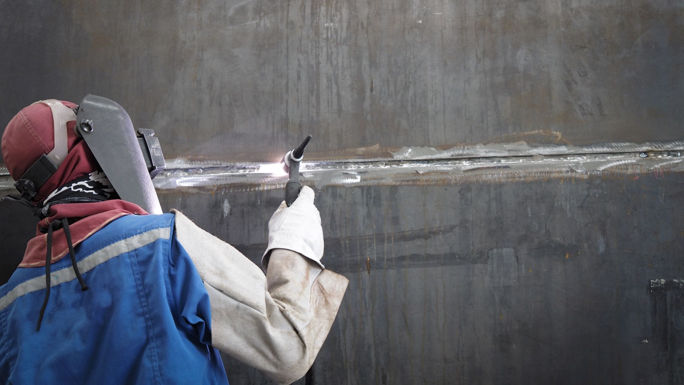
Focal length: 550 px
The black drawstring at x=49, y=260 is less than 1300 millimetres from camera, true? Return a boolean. True
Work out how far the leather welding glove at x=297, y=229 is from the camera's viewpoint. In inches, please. 45.3 inches.
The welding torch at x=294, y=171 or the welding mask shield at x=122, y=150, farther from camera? The welding torch.
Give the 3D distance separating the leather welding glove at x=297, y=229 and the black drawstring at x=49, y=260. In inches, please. 18.2 inches.
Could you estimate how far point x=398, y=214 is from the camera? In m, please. 1.518 metres.
